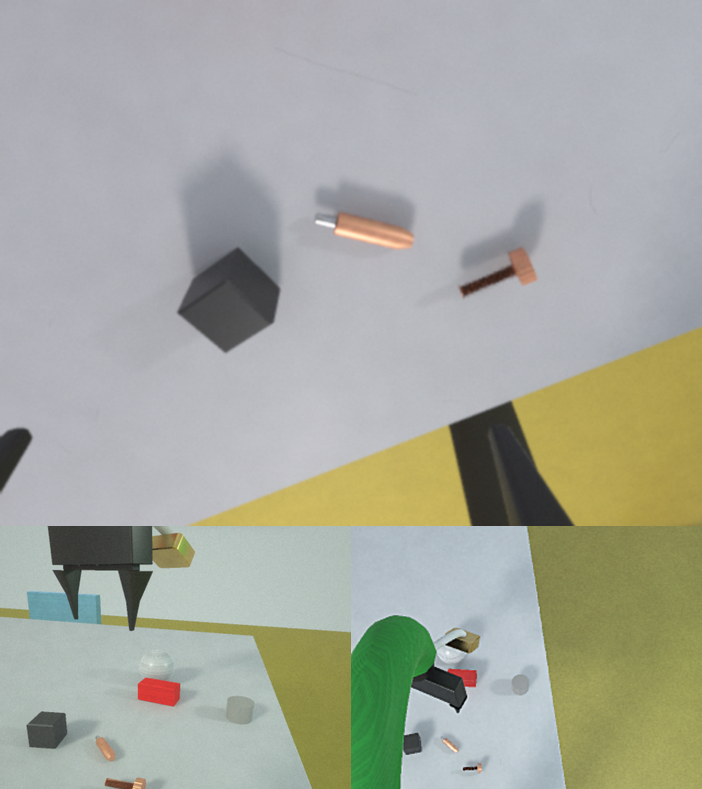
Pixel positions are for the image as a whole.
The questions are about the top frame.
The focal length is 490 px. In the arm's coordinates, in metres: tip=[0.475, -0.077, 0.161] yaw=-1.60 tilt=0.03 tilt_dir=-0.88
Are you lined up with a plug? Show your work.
Plug: pixel (368, 230)
Where the gripper would land: (306, 181)
Gap right in the image ≈ 0.030 m
Gap up in the image ≈ -0.021 m
Image right, in the arm's axes = (cos(yaw), sin(yaw)) = (cos(-1.60), sin(-1.60)) = (-0.029, -1.000)
Image up, in the arm's axes = (-sin(yaw), cos(yaw)) = (1.000, -0.029)
Move = gap right · image right + gap up · image up = 0.030 · (-0.029, -1.000) + (-0.021) · (1.000, -0.029) = (-0.022, -0.029) m
Goal = tip + move = (0.475, -0.077) + (-0.022, -0.029) = (0.453, -0.106) m
Length of the move = √((-0.022)² + (-0.029)²) = 0.036 m
Lined up (within 0.02 m)? 0.036 ≥ 0.02, so no
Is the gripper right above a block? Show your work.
Block: pixel (230, 301)
Where the gripper would land: (306, 181)
Gap right in the image ≈ -0.036 m
Gap up in the image ≈ -0.047 m
Image right, in the arm's axes = (cos(yaw), sin(yaw)) = (cos(-1.60), sin(-1.60)) = (-0.029, -1.000)
Image up, in the arm's axes = (-sin(yaw), cos(yaw)) = (1.000, -0.029)
Move = gap right · image right + gap up · image up = -0.036 · (-0.029, -1.000) + (-0.047) · (1.000, -0.029) = (-0.046, 0.037) m
Goal = tip + move = (0.475, -0.077) + (-0.046, 0.037) = (0.429, -0.040) m
Length of the move = √((-0.046)² + 0.037²) = 0.059 m
Lined up (within 0.02 m)? 0.059 ≥ 0.02, so no
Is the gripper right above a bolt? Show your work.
Bolt: pixel (506, 271)
Where the gripper would land: (306, 181)
Gap right in the image ≈ 0.103 m
Gap up in the image ≈ -0.046 m
Image right, in the arm's axes = (cos(yaw), sin(yaw)) = (cos(-1.60), sin(-1.60)) = (-0.029, -1.000)
Image up, in the arm's axes = (-sin(yaw), cos(yaw)) = (1.000, -0.029)
Move = gap right · image right + gap up · image up = 0.103 · (-0.029, -1.000) + (-0.046) · (1.000, -0.029) = (-0.049, -0.102) m
Goal = tip + move = (0.475, -0.077) + (-0.049, -0.102) = (0.426, -0.179) m
Length of the move = √((-0.049)² + (-0.102)²) = 0.113 m
Lined up (within 0.02 m)? 0.113 ≥ 0.02, so no
